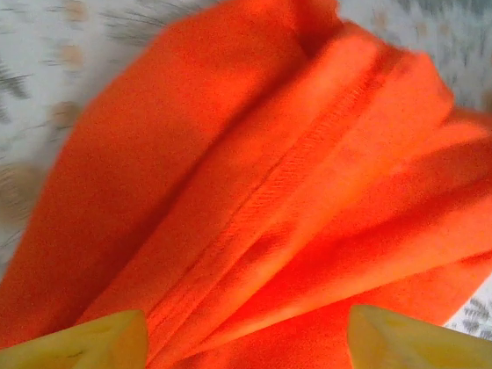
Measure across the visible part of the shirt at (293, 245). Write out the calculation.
True size: about 27.3 cm
Edges: (67, 140), (449, 318)
Size in pixels = sqrt((449 - 67)^2 + (318 - 140)^2) = 421 px
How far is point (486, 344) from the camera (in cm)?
6.8
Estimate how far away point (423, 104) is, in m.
0.207
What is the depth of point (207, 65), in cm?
18.9
